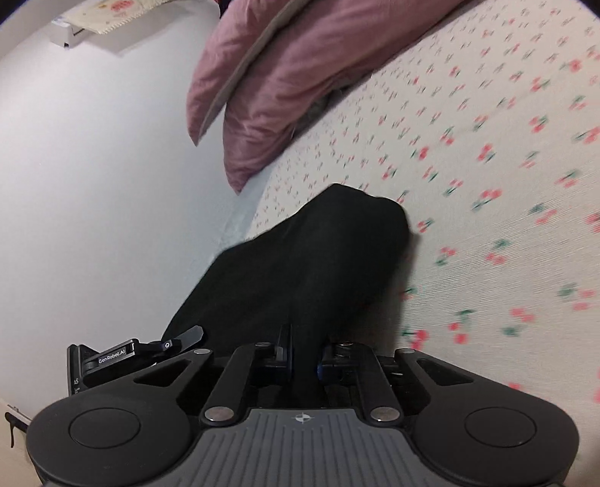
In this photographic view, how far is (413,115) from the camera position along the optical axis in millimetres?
252

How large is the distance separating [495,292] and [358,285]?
0.236 ft

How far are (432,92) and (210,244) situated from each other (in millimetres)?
1285

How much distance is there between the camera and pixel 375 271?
0.502ft

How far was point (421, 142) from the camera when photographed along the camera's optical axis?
0.220 meters

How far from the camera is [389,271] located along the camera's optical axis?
15.7 cm

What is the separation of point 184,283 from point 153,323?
0.250m

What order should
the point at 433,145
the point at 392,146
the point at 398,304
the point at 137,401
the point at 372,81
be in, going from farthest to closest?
the point at 372,81
the point at 392,146
the point at 433,145
the point at 398,304
the point at 137,401

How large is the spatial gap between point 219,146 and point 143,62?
2.818 ft

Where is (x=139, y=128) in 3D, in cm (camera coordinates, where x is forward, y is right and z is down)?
(128.6, -88.3, -65.0)

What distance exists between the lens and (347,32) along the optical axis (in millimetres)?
369

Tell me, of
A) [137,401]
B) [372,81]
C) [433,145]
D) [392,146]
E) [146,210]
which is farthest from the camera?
[146,210]

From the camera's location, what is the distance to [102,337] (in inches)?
39.44

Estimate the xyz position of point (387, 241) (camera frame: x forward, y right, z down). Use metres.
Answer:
(0.159, 0.050, -0.001)

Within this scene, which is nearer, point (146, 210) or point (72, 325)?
point (72, 325)

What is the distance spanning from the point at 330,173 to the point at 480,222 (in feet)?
0.798

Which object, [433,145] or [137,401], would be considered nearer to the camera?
[137,401]

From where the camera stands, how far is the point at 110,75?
1.226m

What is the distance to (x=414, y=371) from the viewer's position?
0.069 meters

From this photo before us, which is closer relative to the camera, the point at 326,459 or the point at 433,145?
the point at 326,459

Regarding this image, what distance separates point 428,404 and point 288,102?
0.580 m

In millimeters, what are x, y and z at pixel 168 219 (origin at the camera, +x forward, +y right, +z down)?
(1282, -646, -126)

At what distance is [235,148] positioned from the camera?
2.344ft
